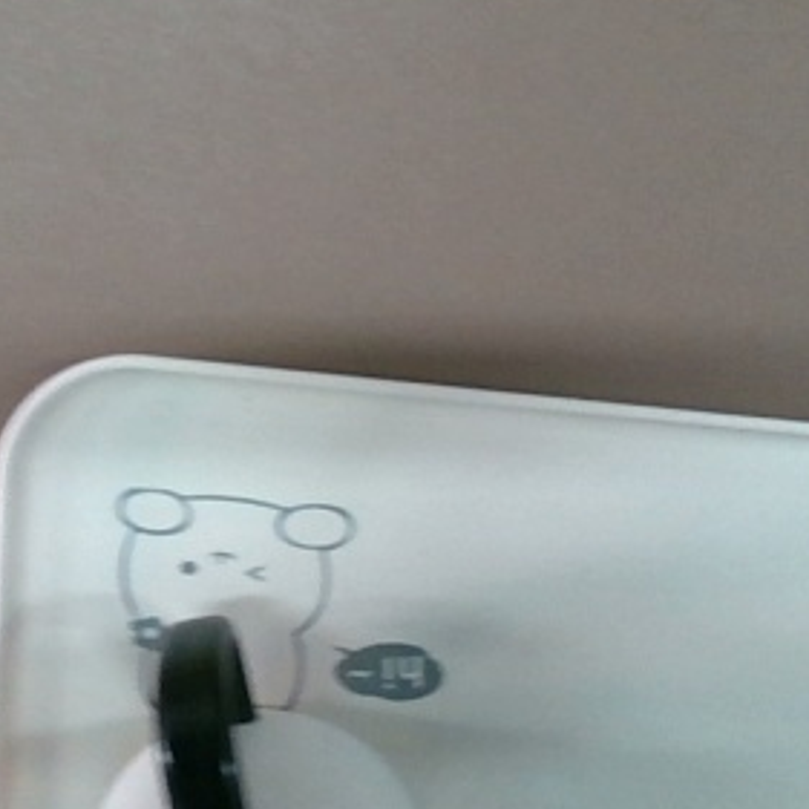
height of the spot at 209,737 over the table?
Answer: Around 2.7 inches.
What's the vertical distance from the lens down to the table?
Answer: Around 10.9 inches.
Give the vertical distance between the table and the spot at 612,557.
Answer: Around 0.0 inches.
